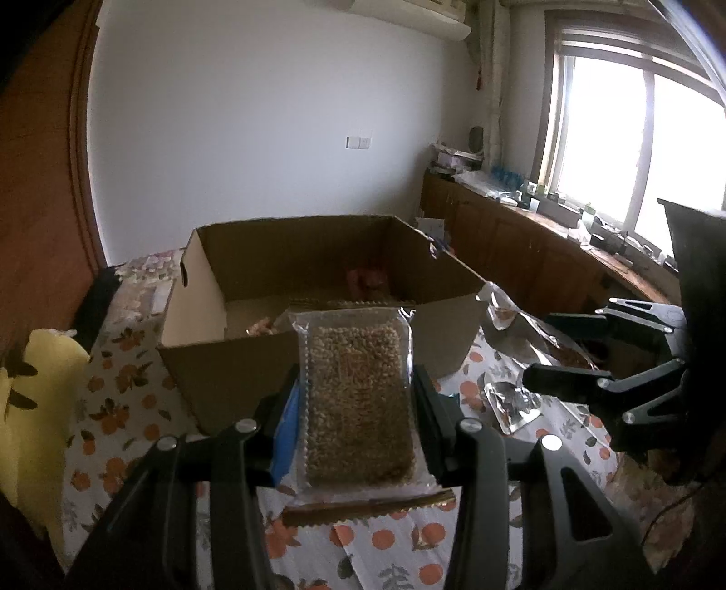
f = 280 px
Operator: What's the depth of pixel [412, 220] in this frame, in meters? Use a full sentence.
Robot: The camera is separated from pixel [412, 220] by 2.303 m.
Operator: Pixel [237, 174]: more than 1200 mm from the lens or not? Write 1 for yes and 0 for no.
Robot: 1
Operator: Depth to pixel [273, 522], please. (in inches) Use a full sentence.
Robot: Pixel [273, 522] is at a depth of 6.6 in.
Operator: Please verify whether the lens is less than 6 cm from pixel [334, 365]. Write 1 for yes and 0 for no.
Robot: 0
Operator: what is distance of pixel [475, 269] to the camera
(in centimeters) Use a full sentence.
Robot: The camera sees pixel [475, 269] at a depth of 177.4 cm.
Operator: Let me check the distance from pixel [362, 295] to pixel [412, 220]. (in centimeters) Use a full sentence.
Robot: The Euclidean distance from pixel [362, 295] to pixel [412, 220] measures 206.2 cm.
